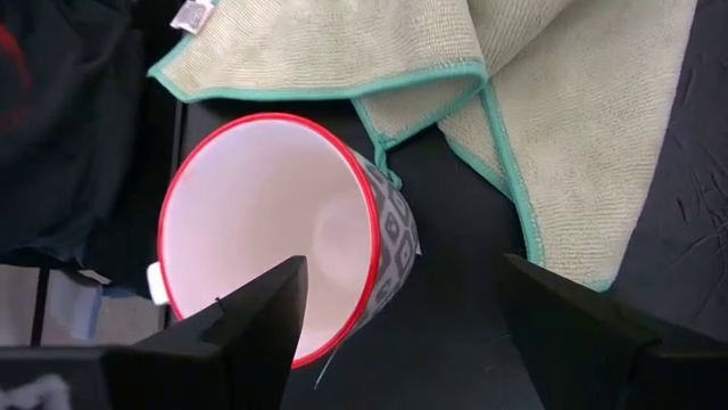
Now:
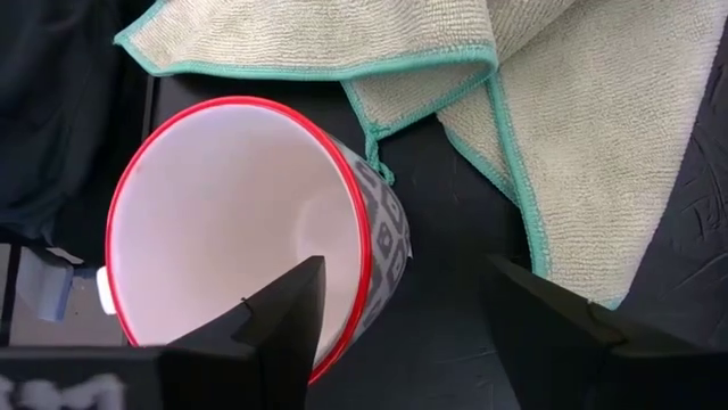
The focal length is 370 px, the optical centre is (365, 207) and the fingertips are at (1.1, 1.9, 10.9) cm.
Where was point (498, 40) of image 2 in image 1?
[487, 56]
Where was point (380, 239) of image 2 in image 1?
[388, 226]
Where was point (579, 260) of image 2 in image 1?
[569, 246]
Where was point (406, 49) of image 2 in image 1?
[406, 68]
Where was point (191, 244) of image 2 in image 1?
[226, 244]
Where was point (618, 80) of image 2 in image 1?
[598, 85]
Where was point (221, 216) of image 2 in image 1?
[251, 220]
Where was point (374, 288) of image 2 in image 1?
[385, 264]
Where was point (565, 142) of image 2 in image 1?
[554, 143]
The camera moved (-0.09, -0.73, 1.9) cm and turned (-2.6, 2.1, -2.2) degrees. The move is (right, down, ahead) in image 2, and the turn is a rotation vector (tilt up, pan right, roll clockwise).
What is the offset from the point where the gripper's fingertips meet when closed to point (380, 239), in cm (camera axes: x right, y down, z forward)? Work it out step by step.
Match in image 1: (388, 226)
Lens distortion: small
With the camera's turn undone = (388, 226) rotated by (2.6, -2.1, 2.2) degrees = (374, 210)
Disparity in y = 210 - 239 = -29 px
Pixels from centre = 210 - 207 = 3 px
Depth = (focal length · move down - pixels from centre · move ahead) / disparity = (370 · (-0.73) - 3 · 1.9) / (-29) = (-270.1 - 5.7) / (-29) = -275.8 / (-29) = 9.5 cm
Right of the camera = (x - centre x) · depth / focal length = (380 - 365) · 9.5 / 370 = 0.4 cm
Down from the camera = (y - centre y) · depth / focal length = (239 - 207) · 9.5 / 370 = 0.8 cm
From the fingertips = (right, down, depth) - fingertips = (0.4, 0.8, 9.5) - (1.1, 1.9, 10.9) = (-0.7, -1.1, -1.4) cm
If I closed now, would that point be between the fingertips? maybe
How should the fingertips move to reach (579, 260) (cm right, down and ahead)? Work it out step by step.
Match in image 1: (569, 246)
Lens distortion: small
With the camera's turn undone = (569, 246) rotated by (2.6, -2.1, 2.2) degrees = (550, 236)
Disparity in x = 550 - 579 = -29 px
Pixels from centre = 550 - 365 = 185 px
Depth = (focal length · move right - pixels from centre · move ahead) / disparity = (370 · (-0.09) - 185 · 1.9) / (-29) = (-33.3 - 351.5) / (-29) = -384.8 / (-29) = 13.3 cm
Right of the camera = (x - centre x) · depth / focal length = (579 - 365) · 13.3 / 370 = 7.7 cm
Down from the camera = (y - centre y) · depth / focal length = (260 - 207) · 13.3 / 370 = 1.9 cm
From the fingertips = (right, down, depth) - fingertips = (7.7, 1.9, 13.3) - (1.1, 1.9, 10.9) = (6.6, 0.0, 2.4) cm
If I closed now, would that point be between the fingertips? no
